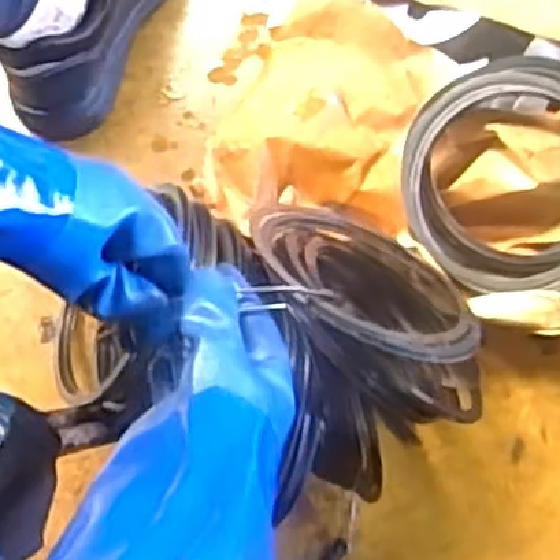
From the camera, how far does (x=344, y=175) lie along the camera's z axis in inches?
30.42

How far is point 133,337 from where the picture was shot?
573 millimetres

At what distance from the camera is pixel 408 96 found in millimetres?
785

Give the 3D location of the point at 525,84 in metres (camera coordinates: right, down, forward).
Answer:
(0.193, -0.154, 0.716)

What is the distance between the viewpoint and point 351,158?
0.772 meters

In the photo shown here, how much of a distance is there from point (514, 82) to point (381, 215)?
0.498 ft

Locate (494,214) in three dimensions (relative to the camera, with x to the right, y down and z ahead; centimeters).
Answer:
(17.8, -5.4, 75.8)

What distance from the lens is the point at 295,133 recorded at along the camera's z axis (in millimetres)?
790

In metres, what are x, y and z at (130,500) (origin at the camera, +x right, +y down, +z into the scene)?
(-0.066, 0.099, 0.430)

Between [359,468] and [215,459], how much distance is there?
25.6 cm

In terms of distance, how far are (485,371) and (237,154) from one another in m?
0.270

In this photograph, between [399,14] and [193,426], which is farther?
[399,14]

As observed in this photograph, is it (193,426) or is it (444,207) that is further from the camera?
(444,207)

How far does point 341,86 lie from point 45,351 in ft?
1.078

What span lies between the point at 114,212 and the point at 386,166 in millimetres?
352

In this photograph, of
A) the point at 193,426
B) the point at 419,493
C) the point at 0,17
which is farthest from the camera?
the point at 419,493

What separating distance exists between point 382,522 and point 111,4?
18.16 inches

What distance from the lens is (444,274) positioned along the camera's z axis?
28.00 inches

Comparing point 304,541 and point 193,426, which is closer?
point 193,426

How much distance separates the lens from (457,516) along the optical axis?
73.6 cm

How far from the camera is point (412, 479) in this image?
0.743 metres

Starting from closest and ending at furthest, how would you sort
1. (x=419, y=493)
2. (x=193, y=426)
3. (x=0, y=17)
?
(x=193, y=426) → (x=0, y=17) → (x=419, y=493)

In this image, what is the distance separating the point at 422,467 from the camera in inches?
29.26
